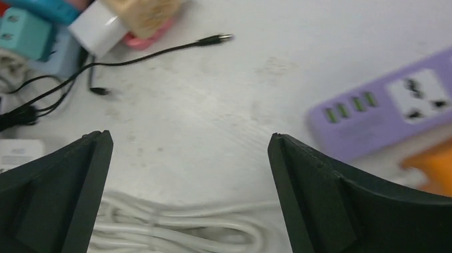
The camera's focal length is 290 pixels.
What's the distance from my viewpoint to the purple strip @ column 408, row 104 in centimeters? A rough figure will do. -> around 22 cm
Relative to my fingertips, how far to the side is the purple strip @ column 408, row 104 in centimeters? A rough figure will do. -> right: 16 cm
